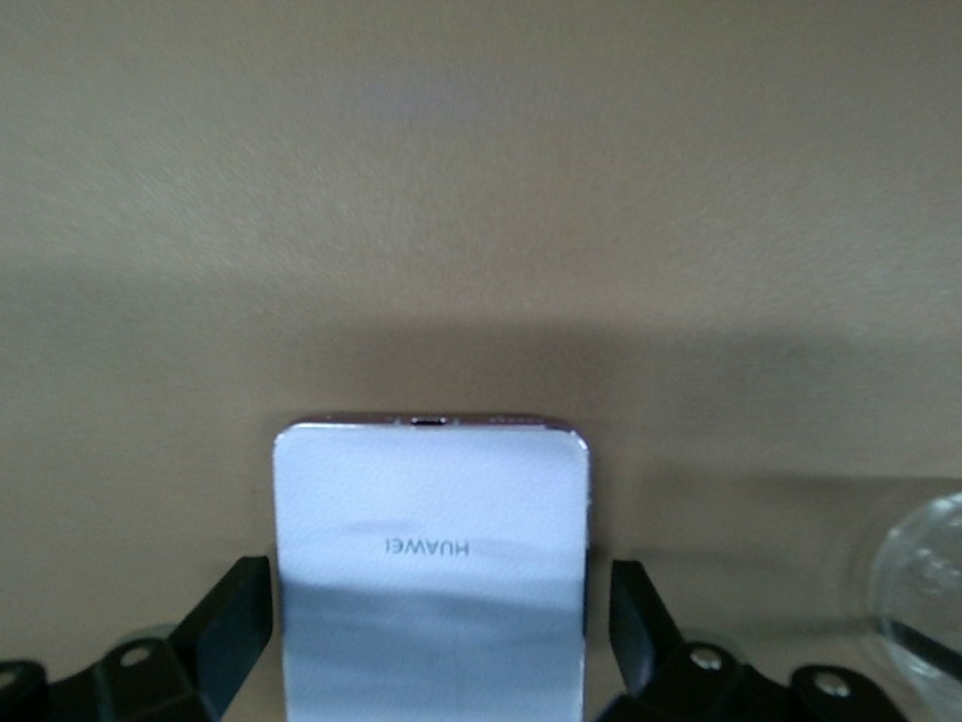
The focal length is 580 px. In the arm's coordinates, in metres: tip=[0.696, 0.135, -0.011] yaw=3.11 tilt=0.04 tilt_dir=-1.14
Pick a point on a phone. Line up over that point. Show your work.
Phone: at (429, 572)
Going straight down, the gripper lands at: (446, 575)
Offset right in the picture ≈ -0.002 m
Offset up in the picture ≈ 0.011 m
Picture right, in the arm's axes = (cos(yaw), sin(yaw)) = (cos(3.11), sin(3.11)) = (-1.000, 0.032)
Picture up, in the arm's axes = (-sin(yaw), cos(yaw)) = (-0.032, -1.000)
Move = offset right × picture right + offset up × picture up = -0.002 × (-1.000, 0.032) + 0.011 × (-0.032, -1.000) = (0.002, -0.011) m
New position = tip + move = (0.696, 0.135) + (0.002, -0.011) = (0.698, 0.124) m
Length of the move = √(0.002² + (-0.011)²) = 0.011 m
Lined up before moving (within 0.02 m)? 0.011 < 0.02, so yes
